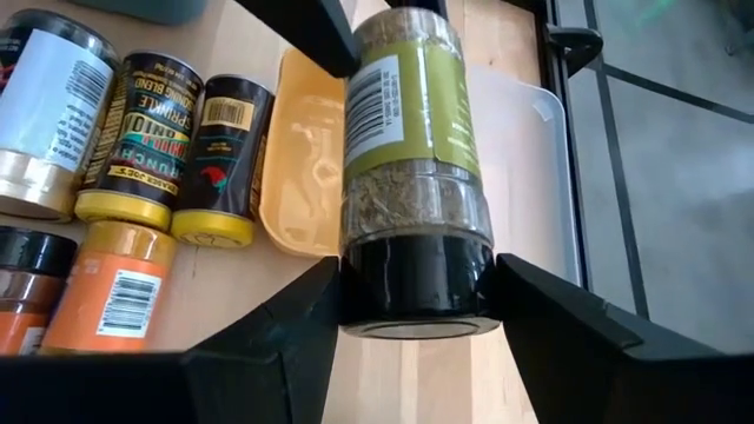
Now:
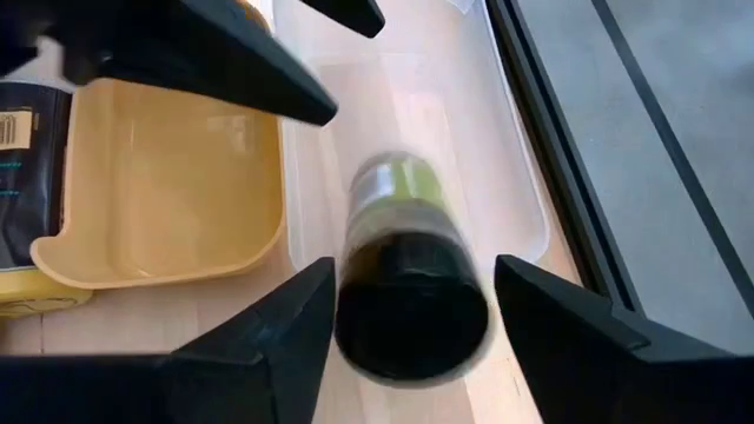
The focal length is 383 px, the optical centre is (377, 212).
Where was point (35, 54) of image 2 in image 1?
moved
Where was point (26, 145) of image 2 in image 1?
[247, 128]
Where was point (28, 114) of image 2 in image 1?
[252, 106]
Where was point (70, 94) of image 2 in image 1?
[273, 98]
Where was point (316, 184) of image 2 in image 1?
hidden
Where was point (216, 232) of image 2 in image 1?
[330, 224]
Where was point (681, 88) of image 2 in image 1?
[652, 203]
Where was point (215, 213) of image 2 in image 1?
[332, 209]
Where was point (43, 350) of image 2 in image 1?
[196, 272]
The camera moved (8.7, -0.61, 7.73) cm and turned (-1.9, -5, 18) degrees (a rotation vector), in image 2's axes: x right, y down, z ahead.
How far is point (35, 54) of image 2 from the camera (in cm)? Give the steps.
Same point in image 1: it moved, so can't triangulate
Depth ~ 10.7 cm
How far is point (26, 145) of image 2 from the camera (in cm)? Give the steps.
Same point in image 1: (247, 128)
Lens distortion: small
With the camera's turn undone = (247, 128) rotated by (1.9, 5, -18) degrees = (261, 156)
Shift in x = 261 - 26 = 235 px
Pixels from centre = 261 - 377 = -116 px
Depth = (focal length * move right - pixels from centre * move ahead) / shift = (383 * 8.7 - (-116) * 7.73) / 235 = (3332.1 - (-896.68)) / 235 = 4228.78 / 235 = 18.0 cm
